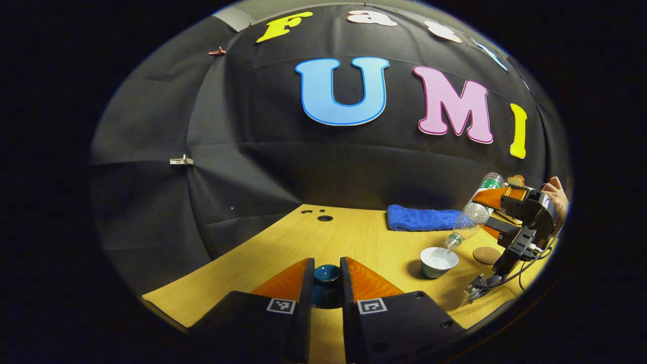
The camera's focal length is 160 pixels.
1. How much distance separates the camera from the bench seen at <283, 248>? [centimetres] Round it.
~37 centimetres
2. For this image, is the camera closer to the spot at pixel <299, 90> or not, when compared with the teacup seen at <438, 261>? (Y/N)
N
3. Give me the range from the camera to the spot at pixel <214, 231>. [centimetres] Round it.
~56 centimetres
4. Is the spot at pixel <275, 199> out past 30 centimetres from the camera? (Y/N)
Y
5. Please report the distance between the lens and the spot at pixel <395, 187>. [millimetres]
~547 millimetres
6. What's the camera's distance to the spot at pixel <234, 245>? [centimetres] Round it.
~63 centimetres
